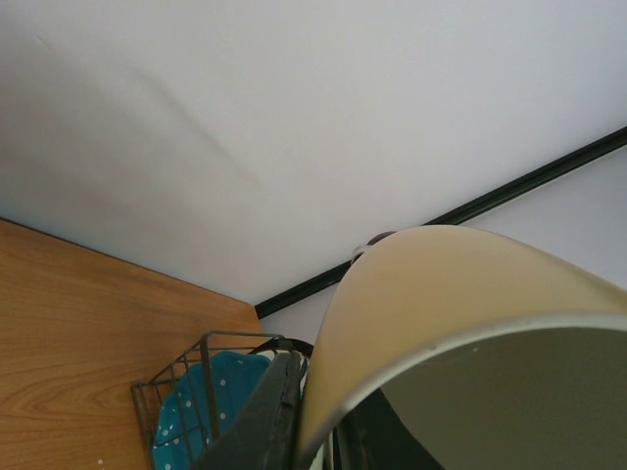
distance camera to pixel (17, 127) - 340 mm
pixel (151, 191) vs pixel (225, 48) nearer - pixel (225, 48)
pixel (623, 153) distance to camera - 795 mm
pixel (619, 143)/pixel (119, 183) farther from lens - pixel (619, 143)
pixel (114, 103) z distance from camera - 352 mm
